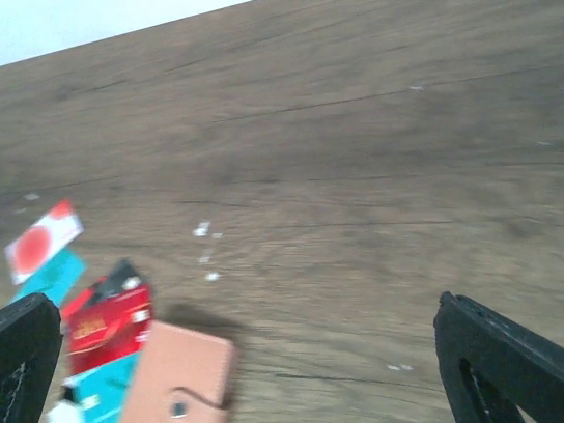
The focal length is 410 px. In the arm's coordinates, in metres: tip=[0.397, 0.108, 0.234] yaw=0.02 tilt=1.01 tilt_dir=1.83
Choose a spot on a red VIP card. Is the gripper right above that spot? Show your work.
Red VIP card: at (108, 332)
Going straight down, the gripper lands at: (359, 379)
Gap right in the image ≈ -0.207 m
Gap up in the image ≈ 0.038 m
Image right, in the arm's axes = (cos(yaw), sin(yaw)) = (cos(0.02), sin(0.02)) = (1.000, 0.020)
Image up, in the arm's axes = (-sin(yaw), cos(yaw)) = (-0.020, 1.000)
Move = gap right · image right + gap up · image up = -0.207 · (1.000, 0.020) + 0.038 · (-0.020, 1.000) = (-0.208, 0.034) m
Goal = tip + move = (0.397, 0.108) + (-0.208, 0.034) = (0.189, 0.142) m
Distance to move = √((-0.208)² + 0.034²) = 0.211 m
Lined up (within 0.02 m)? 0.211 ≥ 0.02, so no
